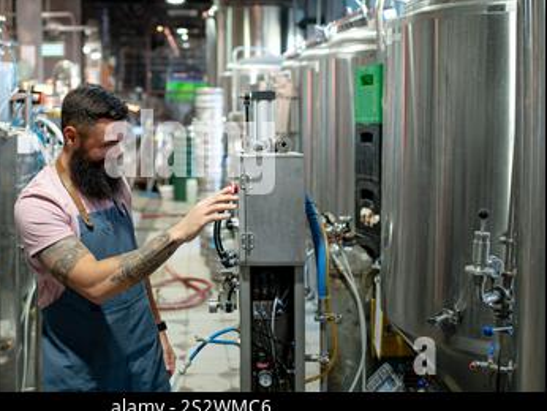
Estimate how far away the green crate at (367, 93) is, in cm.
275.2
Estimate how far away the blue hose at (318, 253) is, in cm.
180.9
